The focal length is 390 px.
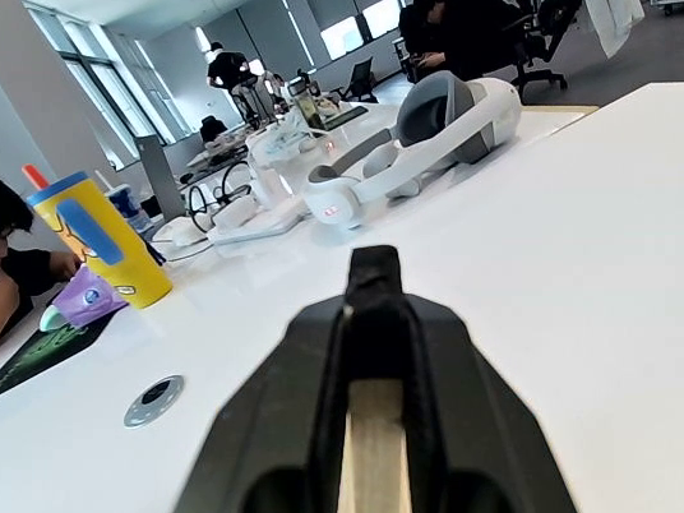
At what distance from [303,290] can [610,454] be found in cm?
31.4

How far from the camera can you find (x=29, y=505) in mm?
301

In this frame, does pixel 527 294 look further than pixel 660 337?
Yes

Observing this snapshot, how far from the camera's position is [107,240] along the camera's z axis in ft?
1.91

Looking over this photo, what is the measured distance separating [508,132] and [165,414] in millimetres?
492

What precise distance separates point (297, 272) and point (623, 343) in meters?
0.34

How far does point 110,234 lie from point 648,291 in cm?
63.2

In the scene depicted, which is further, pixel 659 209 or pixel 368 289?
pixel 659 209

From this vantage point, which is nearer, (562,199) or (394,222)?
(562,199)

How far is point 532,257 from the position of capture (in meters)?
0.28

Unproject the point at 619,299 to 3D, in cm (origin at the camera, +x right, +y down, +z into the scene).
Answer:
(15.7, 2.4, 21.0)

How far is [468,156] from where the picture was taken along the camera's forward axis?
485 millimetres

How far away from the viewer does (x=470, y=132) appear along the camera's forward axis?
0.46 metres

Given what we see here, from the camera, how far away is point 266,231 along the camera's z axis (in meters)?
0.65

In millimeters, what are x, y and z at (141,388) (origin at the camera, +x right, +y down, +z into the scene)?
(-202, 133, 391)

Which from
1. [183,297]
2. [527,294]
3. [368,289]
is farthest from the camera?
[183,297]

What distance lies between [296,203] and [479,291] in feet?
1.44

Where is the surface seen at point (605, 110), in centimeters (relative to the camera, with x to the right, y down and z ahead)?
(30.0, -16.5, 44.3)

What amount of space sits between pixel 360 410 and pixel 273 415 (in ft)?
0.10

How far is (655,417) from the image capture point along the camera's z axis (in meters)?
0.15

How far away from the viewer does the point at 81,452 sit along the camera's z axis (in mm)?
339

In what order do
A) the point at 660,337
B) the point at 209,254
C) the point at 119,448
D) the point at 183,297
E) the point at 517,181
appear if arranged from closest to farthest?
the point at 660,337 < the point at 119,448 < the point at 517,181 < the point at 183,297 < the point at 209,254

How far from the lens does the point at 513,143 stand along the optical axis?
496 mm
